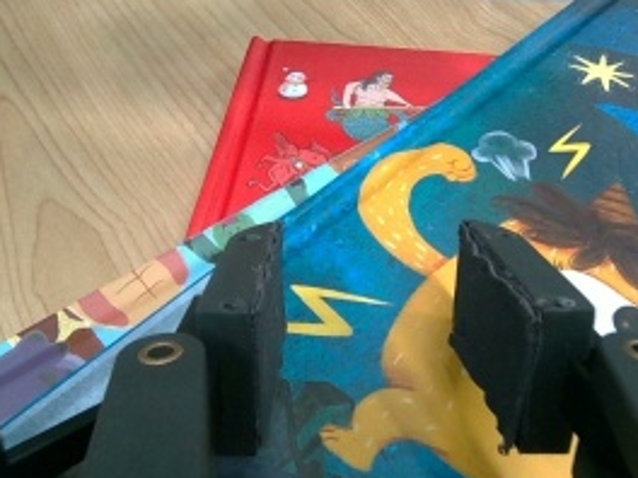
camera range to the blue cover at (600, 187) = 12.8 cm
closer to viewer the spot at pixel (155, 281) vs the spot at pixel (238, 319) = the spot at pixel (238, 319)
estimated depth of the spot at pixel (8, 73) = 20.4 cm
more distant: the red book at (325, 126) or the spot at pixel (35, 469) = the red book at (325, 126)
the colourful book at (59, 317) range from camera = 12.2 cm
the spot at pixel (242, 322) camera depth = 6.8 cm
